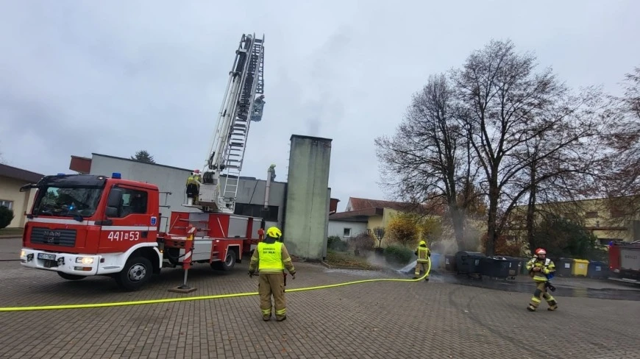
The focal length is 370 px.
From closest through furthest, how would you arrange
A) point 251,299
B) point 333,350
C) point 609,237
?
point 333,350, point 251,299, point 609,237

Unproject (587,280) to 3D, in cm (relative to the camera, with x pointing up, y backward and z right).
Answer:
(-562, -2075, 1487)

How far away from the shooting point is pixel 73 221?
24.0 feet

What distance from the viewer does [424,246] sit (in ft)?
50.5

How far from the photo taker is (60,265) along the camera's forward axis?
7.20m

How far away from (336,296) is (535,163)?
14.9 metres

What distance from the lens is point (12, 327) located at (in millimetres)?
5328

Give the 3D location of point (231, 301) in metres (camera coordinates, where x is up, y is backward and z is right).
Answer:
(-2.55, -7.76, -1.84)

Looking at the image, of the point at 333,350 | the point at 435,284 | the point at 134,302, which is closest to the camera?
the point at 333,350

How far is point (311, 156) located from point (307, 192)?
1.88 m

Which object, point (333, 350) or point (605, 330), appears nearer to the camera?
point (333, 350)

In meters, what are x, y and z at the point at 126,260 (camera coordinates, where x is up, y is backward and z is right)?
(-1.72, -7.96, -4.14)

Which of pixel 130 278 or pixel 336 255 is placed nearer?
pixel 130 278

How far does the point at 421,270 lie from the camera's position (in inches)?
653

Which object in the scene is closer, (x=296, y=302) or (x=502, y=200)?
(x=296, y=302)

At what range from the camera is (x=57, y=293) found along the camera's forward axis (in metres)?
7.67

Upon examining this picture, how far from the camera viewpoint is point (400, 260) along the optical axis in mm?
24109

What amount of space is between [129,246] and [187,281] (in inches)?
100

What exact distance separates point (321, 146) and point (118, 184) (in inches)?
488

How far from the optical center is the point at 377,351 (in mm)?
5219

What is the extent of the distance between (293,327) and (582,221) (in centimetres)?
2052

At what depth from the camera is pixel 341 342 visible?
550 centimetres

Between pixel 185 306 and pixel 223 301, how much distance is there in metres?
0.86
